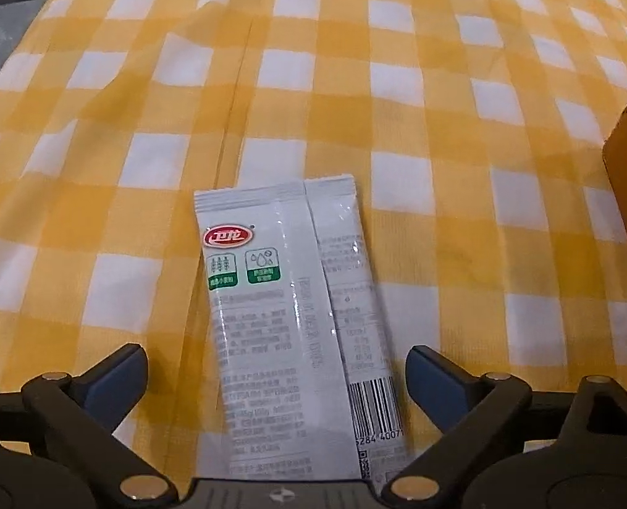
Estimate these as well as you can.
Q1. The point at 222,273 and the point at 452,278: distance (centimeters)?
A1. 8.8 cm.

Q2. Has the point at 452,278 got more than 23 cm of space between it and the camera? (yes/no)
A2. No.

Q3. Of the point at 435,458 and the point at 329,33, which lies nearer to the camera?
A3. The point at 435,458.

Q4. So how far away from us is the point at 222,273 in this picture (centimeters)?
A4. 16.1 cm.

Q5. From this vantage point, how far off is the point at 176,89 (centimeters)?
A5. 20.7 cm.

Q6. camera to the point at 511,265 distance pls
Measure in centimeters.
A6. 18.1 cm.

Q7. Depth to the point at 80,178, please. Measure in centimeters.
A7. 18.0 cm.

